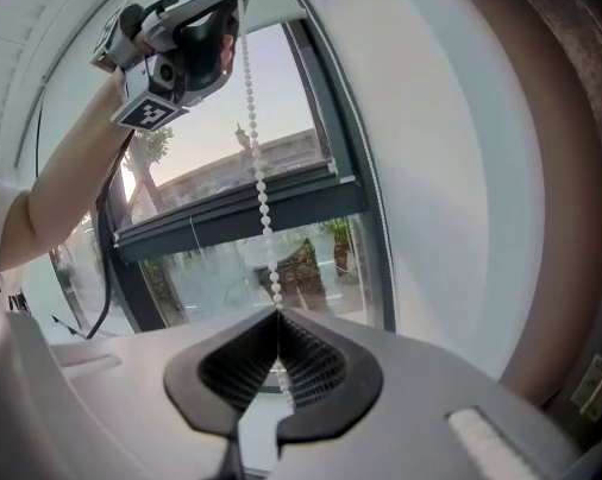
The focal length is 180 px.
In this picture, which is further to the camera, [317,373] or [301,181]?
[301,181]

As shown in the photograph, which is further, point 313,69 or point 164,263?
point 164,263

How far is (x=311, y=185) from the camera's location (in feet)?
1.265

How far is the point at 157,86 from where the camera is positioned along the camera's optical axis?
100 mm

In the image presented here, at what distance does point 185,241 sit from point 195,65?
17.94 inches

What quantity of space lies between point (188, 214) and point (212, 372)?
47.9 centimetres

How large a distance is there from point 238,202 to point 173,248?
0.278m

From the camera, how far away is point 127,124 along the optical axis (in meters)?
0.113

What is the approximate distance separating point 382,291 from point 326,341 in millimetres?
410

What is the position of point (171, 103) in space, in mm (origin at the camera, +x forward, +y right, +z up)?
(129, -135, 143)

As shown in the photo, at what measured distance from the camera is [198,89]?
0.456 ft

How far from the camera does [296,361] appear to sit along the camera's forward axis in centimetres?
9.1

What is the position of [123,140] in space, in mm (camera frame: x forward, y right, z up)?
(141, -221, 120)

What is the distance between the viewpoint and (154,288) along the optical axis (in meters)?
0.637

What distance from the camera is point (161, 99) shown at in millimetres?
113

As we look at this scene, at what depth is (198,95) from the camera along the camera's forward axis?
0.146m

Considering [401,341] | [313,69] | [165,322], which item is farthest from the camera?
[165,322]

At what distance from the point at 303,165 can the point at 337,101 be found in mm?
158

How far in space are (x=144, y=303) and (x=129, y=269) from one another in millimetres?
166

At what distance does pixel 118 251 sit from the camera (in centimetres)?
50.3

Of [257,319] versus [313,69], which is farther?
[313,69]

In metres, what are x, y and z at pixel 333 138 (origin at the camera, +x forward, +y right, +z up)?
(0.335, 0.071, 0.208)

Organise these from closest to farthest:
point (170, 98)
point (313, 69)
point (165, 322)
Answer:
point (170, 98) < point (313, 69) < point (165, 322)
